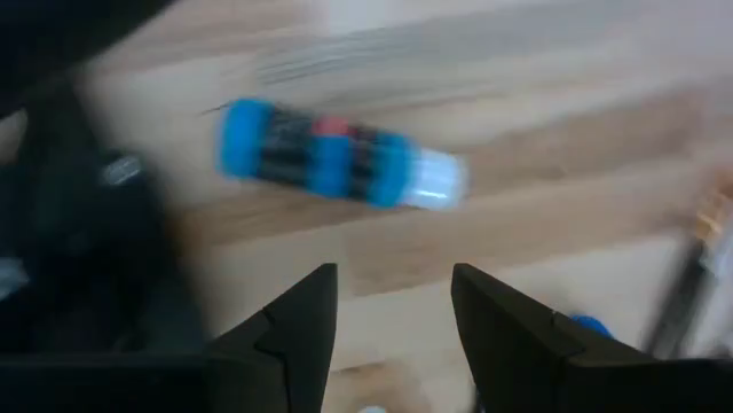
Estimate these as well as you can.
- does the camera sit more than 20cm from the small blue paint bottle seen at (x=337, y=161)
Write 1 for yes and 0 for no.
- 0
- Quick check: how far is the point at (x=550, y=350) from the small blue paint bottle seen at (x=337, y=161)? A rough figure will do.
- 11cm
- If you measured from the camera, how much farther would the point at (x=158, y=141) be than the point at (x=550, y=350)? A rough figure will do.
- 11cm
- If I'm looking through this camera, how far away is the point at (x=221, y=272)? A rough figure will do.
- 19cm
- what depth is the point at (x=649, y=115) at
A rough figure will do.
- 19cm
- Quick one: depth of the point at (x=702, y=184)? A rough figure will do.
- 21cm
